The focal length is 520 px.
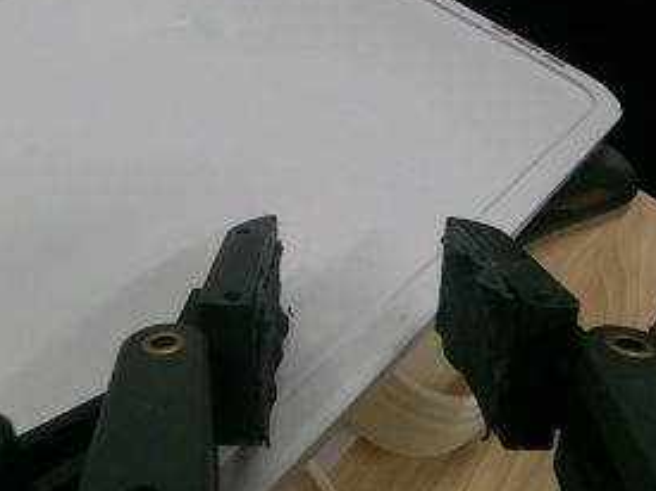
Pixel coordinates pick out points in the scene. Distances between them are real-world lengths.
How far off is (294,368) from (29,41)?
0.13 meters

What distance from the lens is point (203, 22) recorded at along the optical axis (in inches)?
7.08

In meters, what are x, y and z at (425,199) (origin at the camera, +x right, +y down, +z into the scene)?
(0.027, -0.013, 0.144)

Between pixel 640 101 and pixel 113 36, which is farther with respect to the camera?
pixel 640 101

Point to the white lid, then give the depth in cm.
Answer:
[165, 122], 14.2 cm

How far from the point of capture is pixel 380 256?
127mm

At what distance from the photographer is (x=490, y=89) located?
0.19 metres

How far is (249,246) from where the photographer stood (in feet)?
0.28

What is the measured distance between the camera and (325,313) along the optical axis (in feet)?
0.37

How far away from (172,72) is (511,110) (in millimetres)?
115

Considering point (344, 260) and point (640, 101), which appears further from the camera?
point (640, 101)

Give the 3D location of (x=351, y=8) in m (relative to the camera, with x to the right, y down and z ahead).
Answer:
(0.010, -0.096, 0.212)

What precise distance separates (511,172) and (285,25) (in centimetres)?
9.8

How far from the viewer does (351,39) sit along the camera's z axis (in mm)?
195

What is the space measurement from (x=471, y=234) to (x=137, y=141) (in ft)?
0.29

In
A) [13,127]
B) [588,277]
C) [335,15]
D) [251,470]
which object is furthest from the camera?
[588,277]

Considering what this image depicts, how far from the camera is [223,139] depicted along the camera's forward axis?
0.470 feet

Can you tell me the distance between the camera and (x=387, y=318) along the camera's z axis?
4.42 inches
